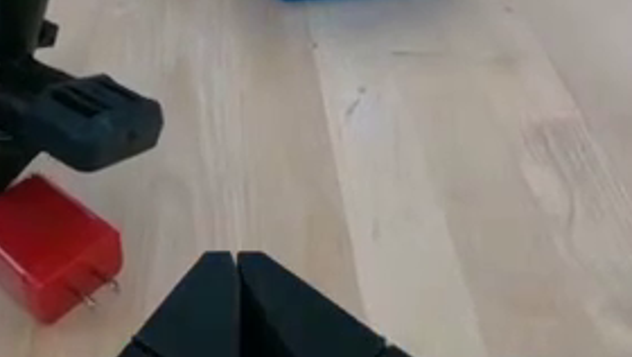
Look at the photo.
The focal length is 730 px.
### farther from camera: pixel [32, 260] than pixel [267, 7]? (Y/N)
N.

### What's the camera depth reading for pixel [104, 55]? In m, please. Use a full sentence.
The camera is separated from pixel [104, 55] by 0.443 m.

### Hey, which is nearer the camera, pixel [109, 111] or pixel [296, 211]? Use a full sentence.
Comparing how far pixel [109, 111] and pixel [296, 211] are from the camera, the nearer is pixel [109, 111].

